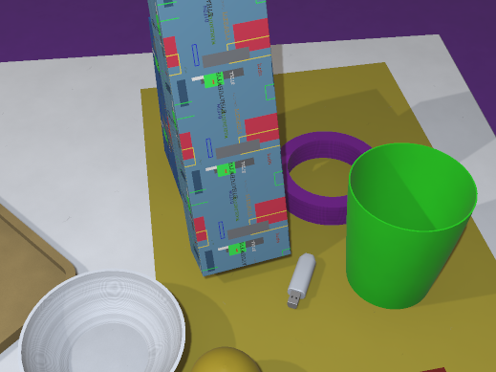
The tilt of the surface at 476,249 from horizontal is 0 degrees.
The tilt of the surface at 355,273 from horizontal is 84 degrees.
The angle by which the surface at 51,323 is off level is 47 degrees.
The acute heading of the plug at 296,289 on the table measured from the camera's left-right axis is 71 degrees.
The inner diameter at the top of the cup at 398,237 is 8.7 cm.
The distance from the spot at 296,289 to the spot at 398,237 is 10.9 cm.
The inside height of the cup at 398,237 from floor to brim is 10.5 cm.
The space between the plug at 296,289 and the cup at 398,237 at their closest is 2.5 cm.
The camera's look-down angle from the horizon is 46 degrees.
